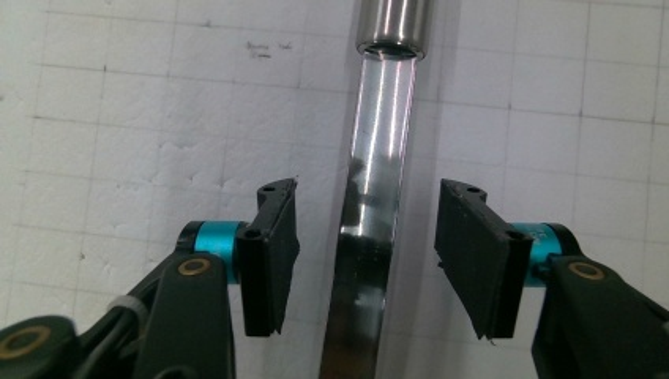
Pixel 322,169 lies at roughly 11.9 cm from the camera.
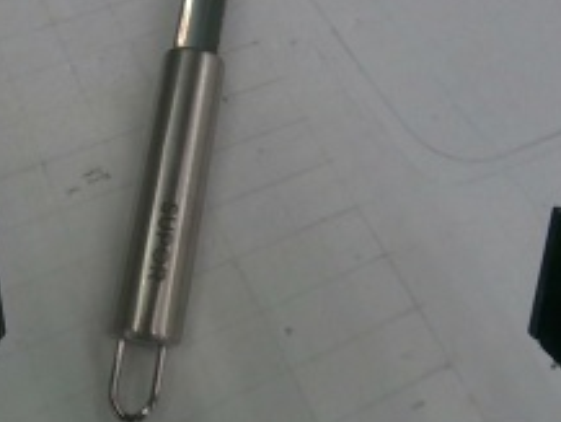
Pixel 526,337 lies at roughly 19.7 cm from the camera.
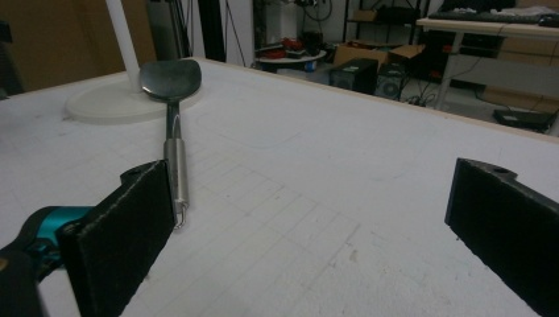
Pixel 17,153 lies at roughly 32.9 cm from the camera.
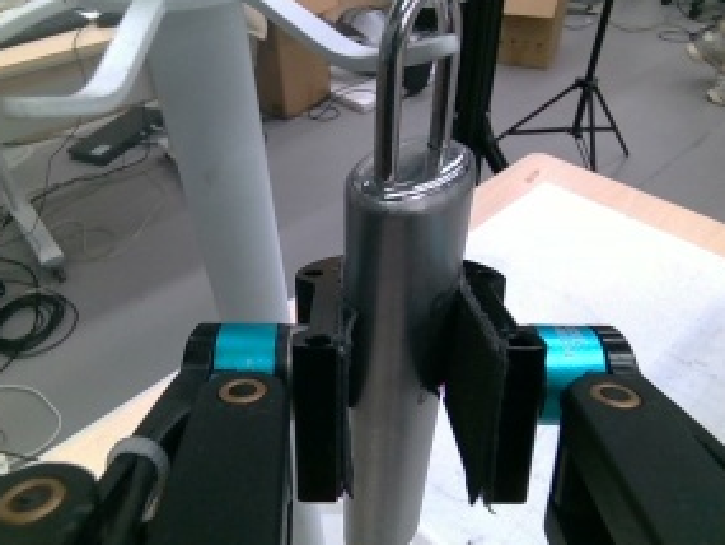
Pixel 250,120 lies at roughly 11.3 cm from the camera.
